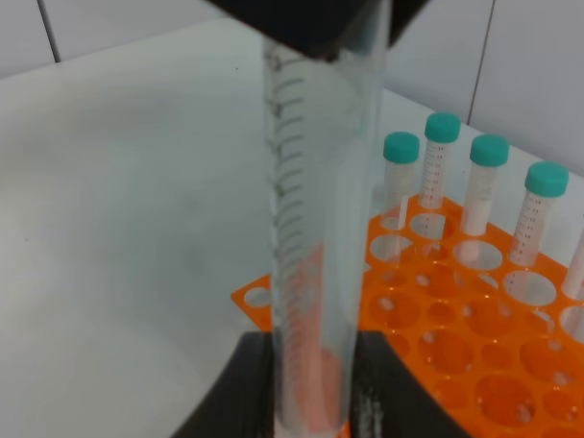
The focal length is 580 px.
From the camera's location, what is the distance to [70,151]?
54.7cm

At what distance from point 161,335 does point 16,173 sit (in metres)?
0.242

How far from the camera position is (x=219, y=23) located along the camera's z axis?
2.603 feet

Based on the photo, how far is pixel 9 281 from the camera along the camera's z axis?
1.355 ft

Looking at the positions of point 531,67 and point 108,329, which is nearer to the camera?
point 108,329

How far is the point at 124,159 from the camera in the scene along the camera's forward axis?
0.534 meters

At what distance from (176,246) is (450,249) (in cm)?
20.2

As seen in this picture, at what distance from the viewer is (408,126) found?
587mm

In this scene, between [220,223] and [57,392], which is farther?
[220,223]

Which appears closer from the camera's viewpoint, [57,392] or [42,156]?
[57,392]

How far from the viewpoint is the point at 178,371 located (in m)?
0.106

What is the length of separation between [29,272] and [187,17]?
0.469 meters

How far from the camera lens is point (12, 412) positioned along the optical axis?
333 mm

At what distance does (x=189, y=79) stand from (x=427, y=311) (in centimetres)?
44.6

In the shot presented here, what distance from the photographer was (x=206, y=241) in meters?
0.444

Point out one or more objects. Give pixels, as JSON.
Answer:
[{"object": "clear tube", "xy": [316, 232]}]

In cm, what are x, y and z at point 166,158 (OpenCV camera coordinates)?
(-11.4, -5.6, 53.6)

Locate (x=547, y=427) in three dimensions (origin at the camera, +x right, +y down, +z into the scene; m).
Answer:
(0.036, 0.029, 0.082)
